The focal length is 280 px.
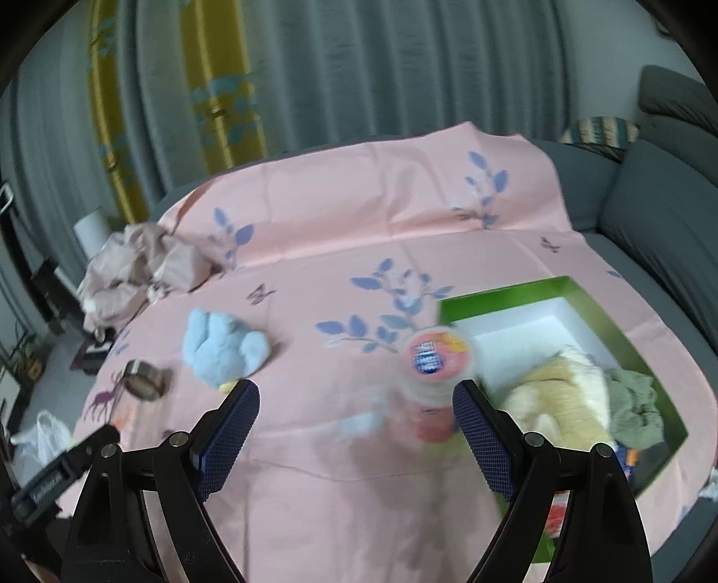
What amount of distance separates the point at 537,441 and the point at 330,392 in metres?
0.259

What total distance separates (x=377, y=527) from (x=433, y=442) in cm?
9.8

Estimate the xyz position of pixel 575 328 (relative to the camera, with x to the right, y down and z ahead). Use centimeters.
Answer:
(29.1, 2.9, 28.5)

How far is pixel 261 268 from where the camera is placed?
1.800 feet

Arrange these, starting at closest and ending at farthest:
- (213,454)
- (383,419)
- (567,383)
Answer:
(213,454), (567,383), (383,419)

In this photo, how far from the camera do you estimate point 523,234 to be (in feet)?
1.700

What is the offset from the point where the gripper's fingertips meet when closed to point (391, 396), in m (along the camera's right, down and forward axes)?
(0.037, 0.060, 0.159)

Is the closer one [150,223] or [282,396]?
[282,396]

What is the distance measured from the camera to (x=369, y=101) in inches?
30.30

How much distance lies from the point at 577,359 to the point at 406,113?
1.001 metres

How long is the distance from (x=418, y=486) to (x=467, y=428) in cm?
16.1

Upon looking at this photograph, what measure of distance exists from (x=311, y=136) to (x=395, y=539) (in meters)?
1.069

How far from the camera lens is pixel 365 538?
174 mm

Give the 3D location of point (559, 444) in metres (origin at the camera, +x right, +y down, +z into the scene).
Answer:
(0.144, 0.098, 0.140)

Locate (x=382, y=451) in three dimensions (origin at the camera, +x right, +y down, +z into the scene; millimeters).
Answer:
(24, 138, 240)

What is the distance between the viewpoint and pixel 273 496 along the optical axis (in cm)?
21.2

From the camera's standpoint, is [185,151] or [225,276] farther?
[185,151]

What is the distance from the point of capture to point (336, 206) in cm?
55.3

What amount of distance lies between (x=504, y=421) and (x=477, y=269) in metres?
0.403

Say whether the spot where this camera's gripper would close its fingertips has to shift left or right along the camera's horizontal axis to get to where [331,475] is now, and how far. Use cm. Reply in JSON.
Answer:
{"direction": "left", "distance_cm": 2.5}

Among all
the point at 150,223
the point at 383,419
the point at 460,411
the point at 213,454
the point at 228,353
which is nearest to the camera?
the point at 213,454

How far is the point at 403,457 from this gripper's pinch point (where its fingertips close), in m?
0.153

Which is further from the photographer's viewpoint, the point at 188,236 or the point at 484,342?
the point at 188,236

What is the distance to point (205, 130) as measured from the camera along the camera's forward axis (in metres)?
0.734

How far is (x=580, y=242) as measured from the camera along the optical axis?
0.493 m

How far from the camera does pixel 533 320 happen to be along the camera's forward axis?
325 mm

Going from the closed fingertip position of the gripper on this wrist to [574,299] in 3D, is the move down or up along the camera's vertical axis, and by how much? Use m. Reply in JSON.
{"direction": "up", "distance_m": 0.046}
